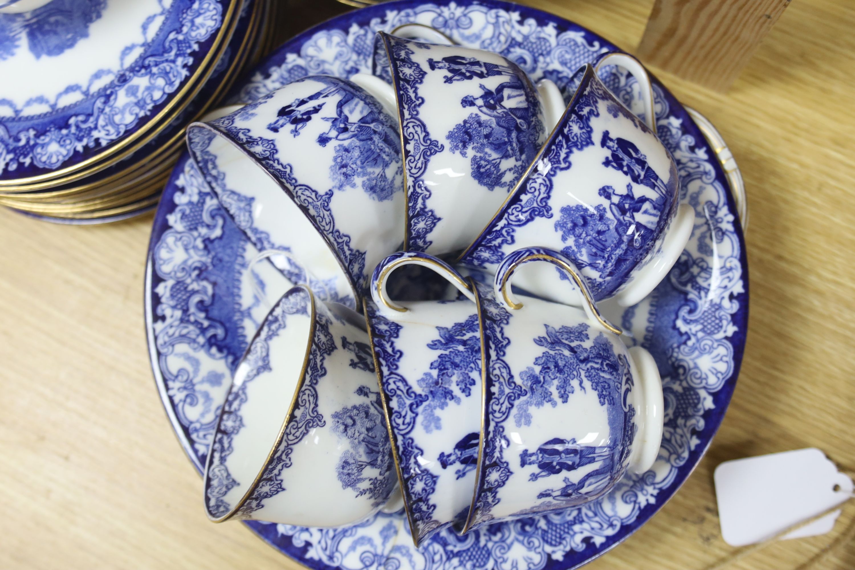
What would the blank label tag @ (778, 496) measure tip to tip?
5.2 cm

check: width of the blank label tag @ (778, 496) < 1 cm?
no

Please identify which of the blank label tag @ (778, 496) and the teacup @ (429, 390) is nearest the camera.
the teacup

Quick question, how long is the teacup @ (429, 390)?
8.7 cm

